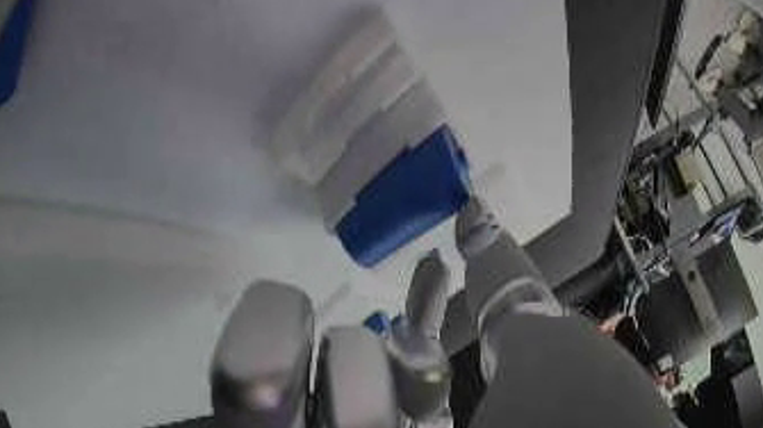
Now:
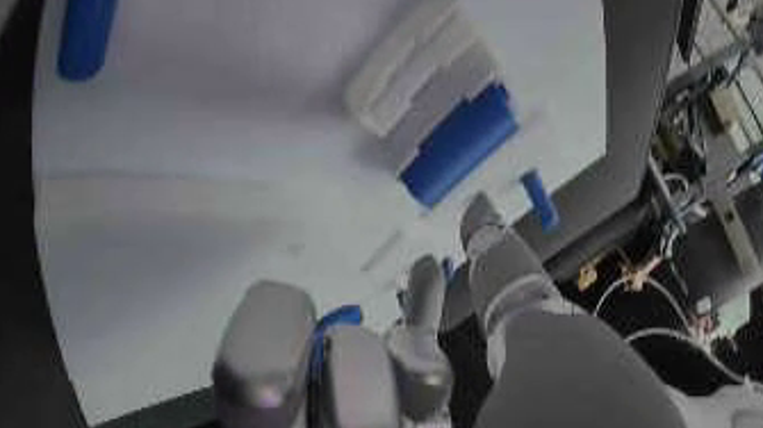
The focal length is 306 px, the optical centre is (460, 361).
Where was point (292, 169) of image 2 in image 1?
[220, 213]
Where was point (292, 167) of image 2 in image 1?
[220, 211]
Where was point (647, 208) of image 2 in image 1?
[612, 268]
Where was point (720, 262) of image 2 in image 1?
[683, 320]
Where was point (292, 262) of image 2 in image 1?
[228, 312]
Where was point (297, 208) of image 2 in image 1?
[228, 255]
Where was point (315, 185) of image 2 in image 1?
[246, 232]
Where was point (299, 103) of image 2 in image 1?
[223, 141]
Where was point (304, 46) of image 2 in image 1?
[225, 76]
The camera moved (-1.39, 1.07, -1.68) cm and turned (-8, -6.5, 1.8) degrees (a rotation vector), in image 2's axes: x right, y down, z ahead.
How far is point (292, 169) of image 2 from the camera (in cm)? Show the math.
In image 1: (220, 213)
Lens distortion: too large to triangulate
Estimated depth ≈ 12.2 cm
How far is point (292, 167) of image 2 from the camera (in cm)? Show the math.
In image 1: (220, 211)
Lens distortion: too large to triangulate
Estimated depth ≈ 12.1 cm
